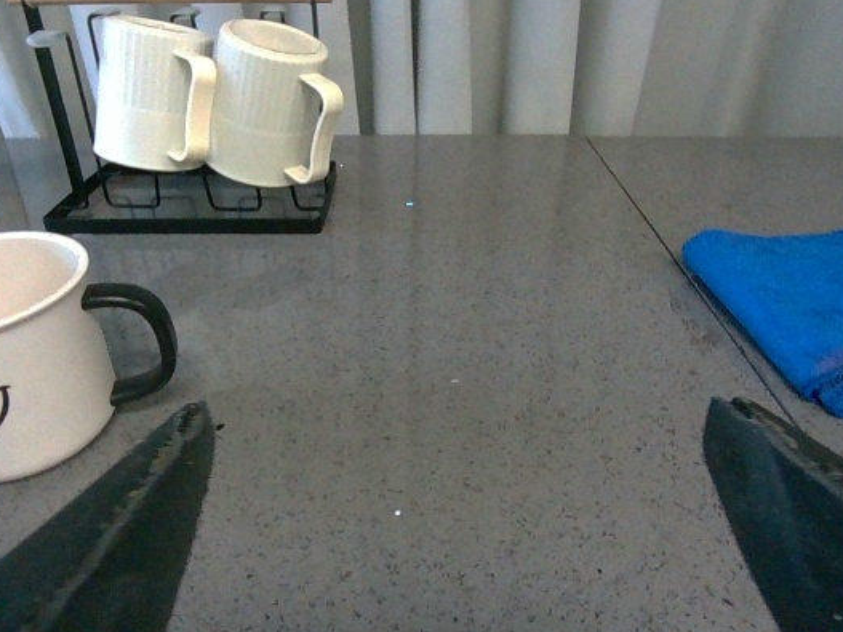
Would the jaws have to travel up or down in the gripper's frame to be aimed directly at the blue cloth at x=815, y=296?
Down
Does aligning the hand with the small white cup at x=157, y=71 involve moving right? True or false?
False
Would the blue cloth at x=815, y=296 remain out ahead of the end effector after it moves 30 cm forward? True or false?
False
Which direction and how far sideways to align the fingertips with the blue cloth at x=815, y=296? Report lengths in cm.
25.3 cm right
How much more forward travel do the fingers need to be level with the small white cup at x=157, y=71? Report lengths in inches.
14.5 in
